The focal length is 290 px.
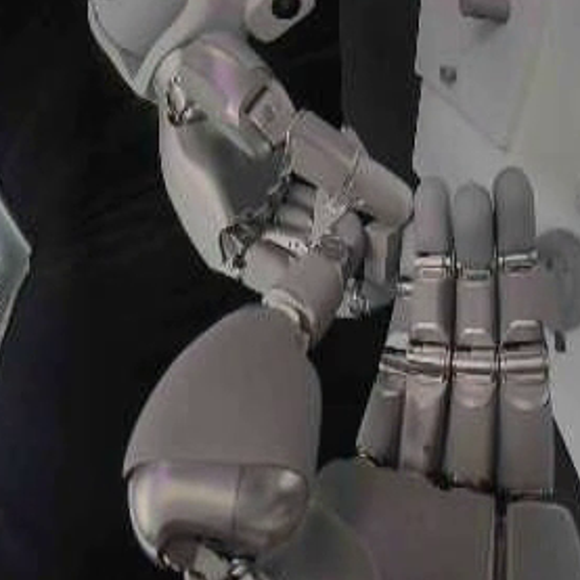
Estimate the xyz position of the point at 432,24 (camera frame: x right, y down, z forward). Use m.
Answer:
(0.124, -0.206, 0.204)

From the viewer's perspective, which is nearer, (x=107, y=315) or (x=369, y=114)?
(x=369, y=114)

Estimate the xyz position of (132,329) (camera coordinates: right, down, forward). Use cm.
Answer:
(-53.1, 10.1, 89.5)

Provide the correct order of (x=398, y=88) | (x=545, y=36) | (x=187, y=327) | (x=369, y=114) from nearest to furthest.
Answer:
(x=545, y=36) → (x=398, y=88) → (x=369, y=114) → (x=187, y=327)

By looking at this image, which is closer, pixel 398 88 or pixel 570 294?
pixel 570 294

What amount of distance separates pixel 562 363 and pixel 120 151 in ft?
5.17

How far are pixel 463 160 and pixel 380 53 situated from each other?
232mm

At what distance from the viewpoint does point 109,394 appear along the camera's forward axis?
30.33 inches

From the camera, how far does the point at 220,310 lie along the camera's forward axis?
86.9cm

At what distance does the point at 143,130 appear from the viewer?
1160 millimetres

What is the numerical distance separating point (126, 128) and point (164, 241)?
1.579 feet

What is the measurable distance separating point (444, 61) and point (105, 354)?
1.05m

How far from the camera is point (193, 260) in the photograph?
40.04 inches

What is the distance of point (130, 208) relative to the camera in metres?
1.33

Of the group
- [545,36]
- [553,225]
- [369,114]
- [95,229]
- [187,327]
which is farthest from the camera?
[95,229]

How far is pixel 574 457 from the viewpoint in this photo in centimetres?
13.9

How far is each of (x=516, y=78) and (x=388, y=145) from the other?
12.35 inches

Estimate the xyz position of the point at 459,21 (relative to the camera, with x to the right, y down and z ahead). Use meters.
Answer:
(0.130, -0.182, 0.168)

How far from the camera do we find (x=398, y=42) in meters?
0.30

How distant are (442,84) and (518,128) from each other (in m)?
0.09

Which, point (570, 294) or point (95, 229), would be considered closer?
point (570, 294)

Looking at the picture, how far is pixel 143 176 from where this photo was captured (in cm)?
131.2

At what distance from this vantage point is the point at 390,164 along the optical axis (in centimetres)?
44.8
